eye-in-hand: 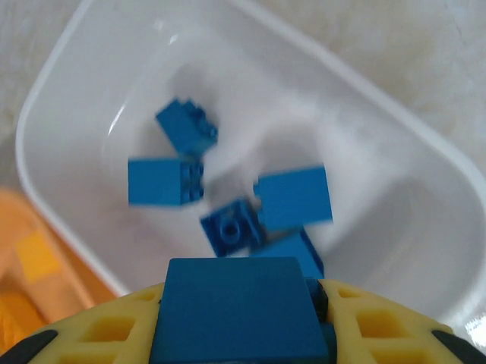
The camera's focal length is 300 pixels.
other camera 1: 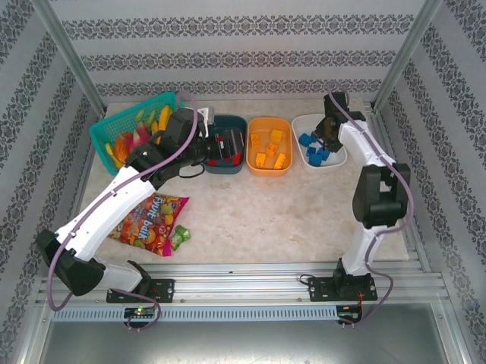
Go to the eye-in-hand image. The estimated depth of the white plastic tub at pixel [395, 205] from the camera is 18.3 cm.
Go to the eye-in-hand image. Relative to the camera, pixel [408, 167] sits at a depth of 17.2 cm.
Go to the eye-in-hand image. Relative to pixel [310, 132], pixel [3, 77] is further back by 7.0 cm.
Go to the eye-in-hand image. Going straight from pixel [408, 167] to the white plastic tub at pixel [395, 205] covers 2.5 cm.
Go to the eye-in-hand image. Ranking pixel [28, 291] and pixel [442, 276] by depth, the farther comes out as pixel [28, 291].
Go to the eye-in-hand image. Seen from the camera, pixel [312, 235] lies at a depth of 19.9 cm.
